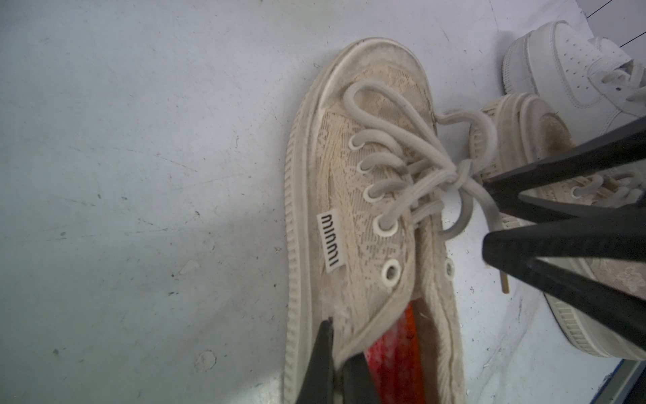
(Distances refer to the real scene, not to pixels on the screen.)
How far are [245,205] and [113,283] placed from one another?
69mm

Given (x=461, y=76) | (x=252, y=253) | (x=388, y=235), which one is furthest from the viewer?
(x=461, y=76)

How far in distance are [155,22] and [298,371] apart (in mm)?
198

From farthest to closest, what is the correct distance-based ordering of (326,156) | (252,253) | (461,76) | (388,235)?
1. (461,76)
2. (252,253)
3. (326,156)
4. (388,235)

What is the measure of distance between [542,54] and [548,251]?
0.268 meters

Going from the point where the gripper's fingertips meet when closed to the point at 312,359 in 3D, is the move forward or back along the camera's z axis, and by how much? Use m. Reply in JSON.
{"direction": "back", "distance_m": 0.022}

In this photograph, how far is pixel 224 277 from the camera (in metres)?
0.126

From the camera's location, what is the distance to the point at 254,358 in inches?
4.89

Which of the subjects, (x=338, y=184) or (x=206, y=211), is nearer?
(x=338, y=184)

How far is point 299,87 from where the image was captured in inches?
6.50

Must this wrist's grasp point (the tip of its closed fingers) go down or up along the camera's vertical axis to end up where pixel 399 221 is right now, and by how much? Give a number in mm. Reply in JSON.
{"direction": "up", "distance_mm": 44}

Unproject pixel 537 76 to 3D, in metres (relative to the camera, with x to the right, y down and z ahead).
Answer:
(0.215, -0.124, 0.237)

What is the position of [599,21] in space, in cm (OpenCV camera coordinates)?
(52.3, -33.3, 44.2)

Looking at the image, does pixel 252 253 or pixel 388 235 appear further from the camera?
pixel 252 253

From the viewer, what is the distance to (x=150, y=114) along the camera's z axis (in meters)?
0.128

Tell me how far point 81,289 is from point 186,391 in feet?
0.219

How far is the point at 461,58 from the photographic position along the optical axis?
247 millimetres

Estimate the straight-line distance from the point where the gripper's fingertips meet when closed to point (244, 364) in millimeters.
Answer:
63

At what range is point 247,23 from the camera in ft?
0.526

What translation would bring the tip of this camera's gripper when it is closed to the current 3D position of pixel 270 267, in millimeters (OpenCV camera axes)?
(-37, -14, 41)

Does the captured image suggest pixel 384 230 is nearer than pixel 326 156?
Yes

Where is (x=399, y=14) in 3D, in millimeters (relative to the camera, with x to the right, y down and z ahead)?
(66, -173, 223)

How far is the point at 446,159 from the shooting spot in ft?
0.328

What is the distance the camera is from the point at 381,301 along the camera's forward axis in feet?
0.244

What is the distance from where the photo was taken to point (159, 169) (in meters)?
0.124

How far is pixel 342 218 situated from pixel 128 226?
111mm

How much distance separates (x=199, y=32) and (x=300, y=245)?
0.147 meters
